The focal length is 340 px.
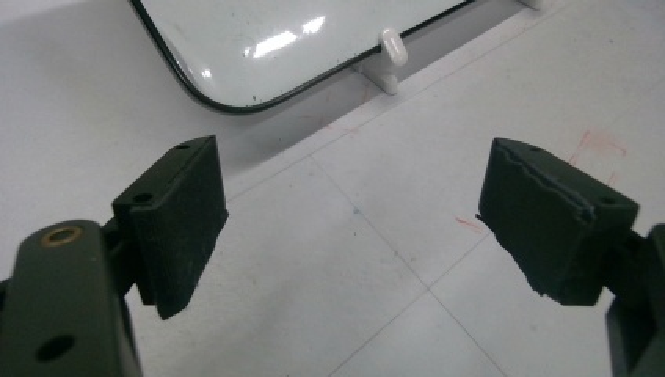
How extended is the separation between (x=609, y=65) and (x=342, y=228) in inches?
9.51

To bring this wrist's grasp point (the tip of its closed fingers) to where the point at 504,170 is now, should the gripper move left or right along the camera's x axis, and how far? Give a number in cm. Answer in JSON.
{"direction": "right", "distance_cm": 4.1}

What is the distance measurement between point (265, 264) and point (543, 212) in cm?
11.7

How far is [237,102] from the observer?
0.534 feet

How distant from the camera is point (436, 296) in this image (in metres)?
0.15

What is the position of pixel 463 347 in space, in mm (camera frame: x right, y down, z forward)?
(56, 68, 145)

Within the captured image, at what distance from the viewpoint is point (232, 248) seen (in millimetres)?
161

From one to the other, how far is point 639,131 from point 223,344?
273mm

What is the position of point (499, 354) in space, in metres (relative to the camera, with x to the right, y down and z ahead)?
(0.071, 0.070, 0.144)

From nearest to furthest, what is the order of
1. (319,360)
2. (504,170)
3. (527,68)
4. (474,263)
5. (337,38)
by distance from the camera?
(504,170) < (319,360) < (474,263) < (337,38) < (527,68)

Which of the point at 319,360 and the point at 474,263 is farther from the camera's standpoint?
the point at 474,263

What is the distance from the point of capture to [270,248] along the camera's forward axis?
16.2 centimetres

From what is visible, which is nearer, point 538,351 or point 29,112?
point 538,351

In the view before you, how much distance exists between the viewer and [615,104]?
228 millimetres

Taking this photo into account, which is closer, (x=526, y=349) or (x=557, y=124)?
(x=526, y=349)

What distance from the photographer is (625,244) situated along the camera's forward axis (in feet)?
0.23

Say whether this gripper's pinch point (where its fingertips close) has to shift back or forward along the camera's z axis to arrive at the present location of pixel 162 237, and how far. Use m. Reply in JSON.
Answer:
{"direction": "back", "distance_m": 0.036}

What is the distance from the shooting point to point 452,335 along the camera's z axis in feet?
0.48

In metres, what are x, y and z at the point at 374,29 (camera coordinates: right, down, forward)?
(0.024, -0.092, 0.195)

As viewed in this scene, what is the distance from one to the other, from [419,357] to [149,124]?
0.613 feet

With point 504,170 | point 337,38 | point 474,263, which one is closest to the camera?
point 504,170

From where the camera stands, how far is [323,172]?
0.19 meters

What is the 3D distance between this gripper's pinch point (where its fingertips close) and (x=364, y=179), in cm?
7.8

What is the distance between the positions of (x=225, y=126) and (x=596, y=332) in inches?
8.38

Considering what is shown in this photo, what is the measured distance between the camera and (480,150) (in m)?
0.20

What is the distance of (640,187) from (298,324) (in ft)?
0.67

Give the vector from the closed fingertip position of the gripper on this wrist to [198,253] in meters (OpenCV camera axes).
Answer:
(-0.039, 0.021, -0.021)
